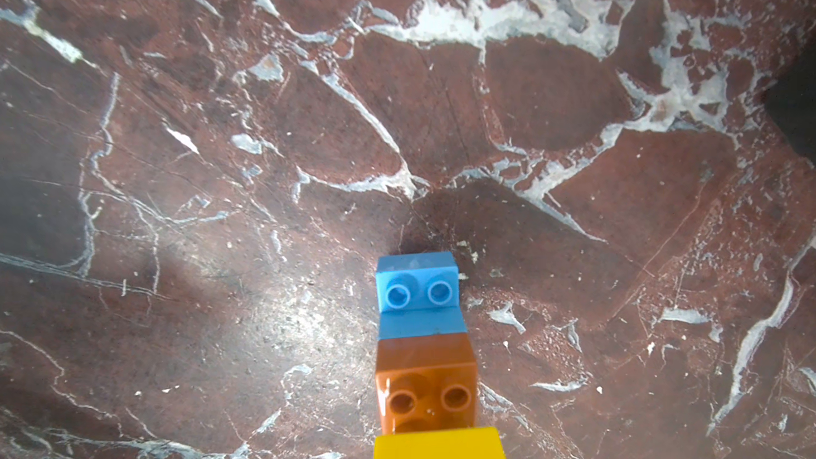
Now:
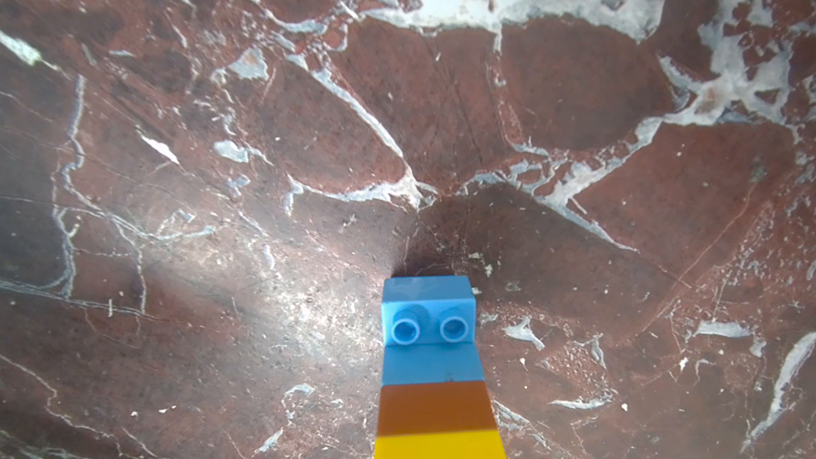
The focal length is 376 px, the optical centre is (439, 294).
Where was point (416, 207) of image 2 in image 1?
[410, 198]
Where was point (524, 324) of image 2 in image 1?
[507, 308]
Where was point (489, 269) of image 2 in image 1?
[475, 256]
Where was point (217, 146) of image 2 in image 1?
[234, 139]
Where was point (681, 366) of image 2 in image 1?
[649, 350]
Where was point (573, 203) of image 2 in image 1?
[548, 197]
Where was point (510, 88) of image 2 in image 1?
[492, 95]
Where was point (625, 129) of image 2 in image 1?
[592, 133]
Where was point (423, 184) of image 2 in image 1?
[417, 177]
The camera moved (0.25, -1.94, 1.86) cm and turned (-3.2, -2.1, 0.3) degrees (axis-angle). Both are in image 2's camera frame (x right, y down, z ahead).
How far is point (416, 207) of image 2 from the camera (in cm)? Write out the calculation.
In image 1: (410, 198)
Lens distortion: small
Without the rotation = (410, 198) rotated by (3.2, 2.1, -0.3) degrees = (423, 176)
Shift in y = 176 - 207 = -31 px
Pixels from centre = 176 - 294 = -118 px
Depth = (focal length * move down - pixels from centre * move ahead) / shift = (376 * (-1.94) - (-118) * 1.86) / (-31) = (-729.44 - (-219.48)) / (-31) = -509.96 / (-31) = 16.5 cm
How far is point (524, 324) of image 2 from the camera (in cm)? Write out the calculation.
In image 1: (507, 308)
Lens distortion: small
Without the rotation = (507, 308) rotated by (3.2, 2.1, -0.3) degrees = (521, 287)
Shift in y = 287 - 324 = -37 px
Pixels from centre = 287 - 294 = -7 px
Depth = (focal length * move down - pixels from centre * move ahead) / shift = (376 * (-1.94) - (-7) * 1.86) / (-37) = (-729.44 - (-13.02)) / (-37) = -716.42 / (-37) = 19.4 cm
